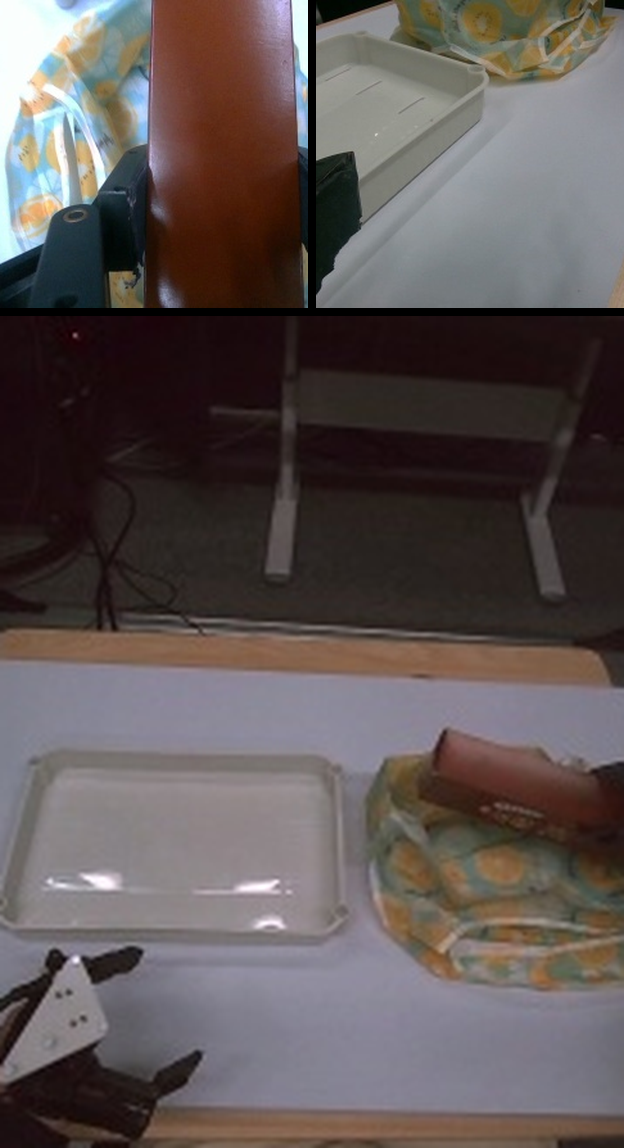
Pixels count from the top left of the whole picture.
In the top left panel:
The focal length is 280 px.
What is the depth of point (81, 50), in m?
0.18
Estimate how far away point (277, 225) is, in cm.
7.6
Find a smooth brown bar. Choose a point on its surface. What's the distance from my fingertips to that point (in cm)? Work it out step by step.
Where the fingertips would meet: at (213, 170), depth ~ 11.2 cm
Smooth brown bar: at (220, 128), depth ~ 7.9 cm
Ahead = object depth - fingertip depth = 7.9 - 11.2 = -3.3 cm
Right of the fingertips ~ -0.1 cm
Down from the fingertips ~ -1.4 cm
Straight-line distance = sqrt(ahead**2 + right**2 + down**2) = sqrt((-3.3)**2 + (-0.1)**2 + (-1.4)**2) = 3.6 cm
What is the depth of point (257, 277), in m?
0.07
